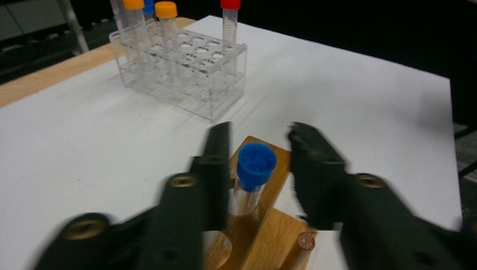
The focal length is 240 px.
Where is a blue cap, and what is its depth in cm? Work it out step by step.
Location: (257, 159)
Endpoints: (242, 188), (264, 144)
Size in the image = √((264 - 242)² + (188 - 144)²) = 49 px
Actual size ≈ 1.9 cm
Distance from the camera = focal length × actual size / size in the image = 240 × 1.9 / 49 = 9.3 cm
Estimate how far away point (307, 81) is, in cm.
38.5
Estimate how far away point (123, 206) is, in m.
0.215
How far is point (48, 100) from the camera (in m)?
0.319
